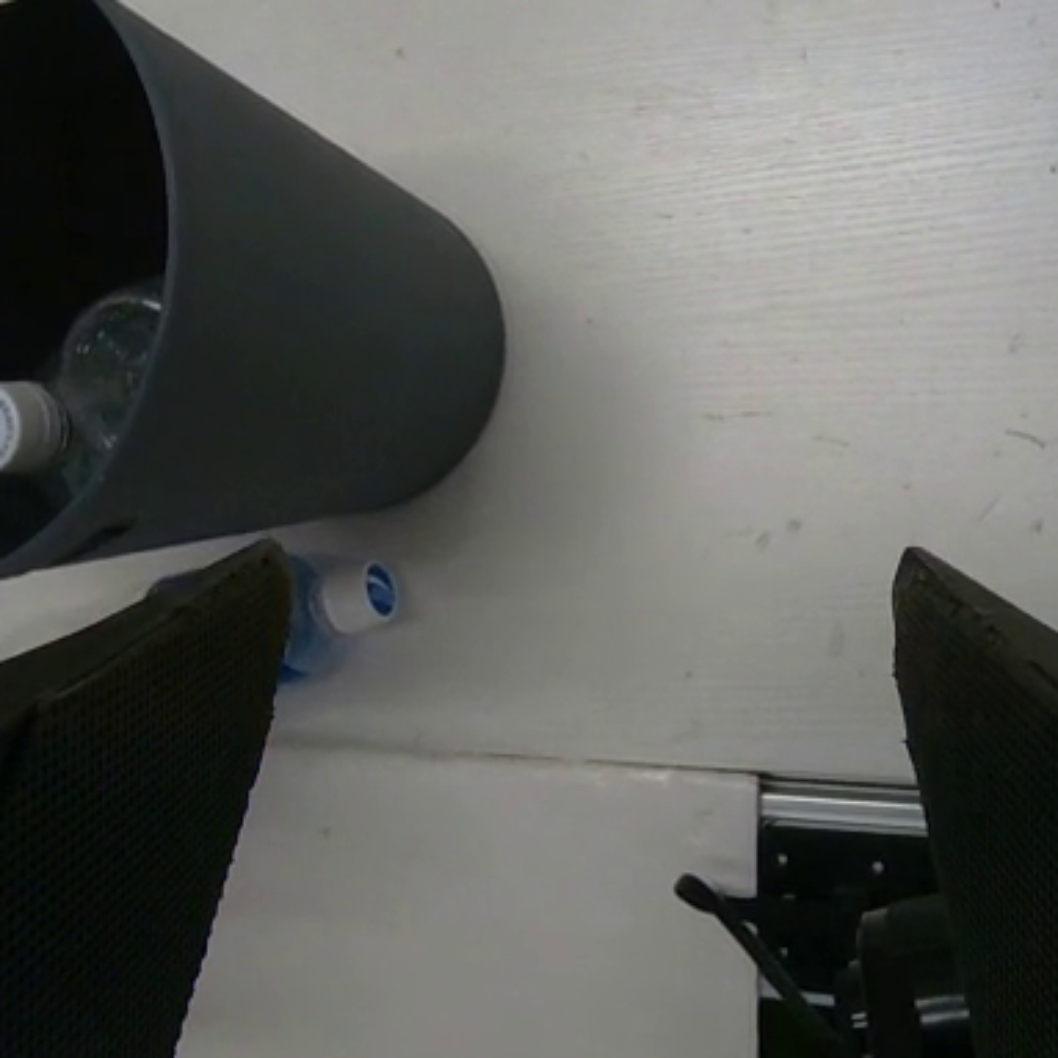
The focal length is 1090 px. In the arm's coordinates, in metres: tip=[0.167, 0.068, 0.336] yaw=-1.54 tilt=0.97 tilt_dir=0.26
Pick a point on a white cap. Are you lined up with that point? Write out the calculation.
White cap: at (12, 429)
Spot straight below the gripper: (856, 524)
Offset right in the picture ~ -0.242 m
Offset up in the picture ~ 0.030 m
Picture right, in the arm's axes = (cos(yaw), sin(yaw)) = (cos(-1.54), sin(-1.54)) = (0.031, -1.000)
Picture up, in the arm's axes = (-sin(yaw), cos(yaw)) = (1.000, 0.031)
Move = offset right * picture right + offset up * picture up = -0.242 * (0.031, -1.000) + 0.030 * (1.000, 0.031) = (0.022, 0.243) m
Target = tip + move = (0.167, 0.068) + (0.022, 0.243) = (0.189, 0.311) m
Distance to move = sqrt(0.022**2 + 0.243**2) = 0.244 m
Lined up (within 0.02 m)? 0.244 >= 0.02, so no
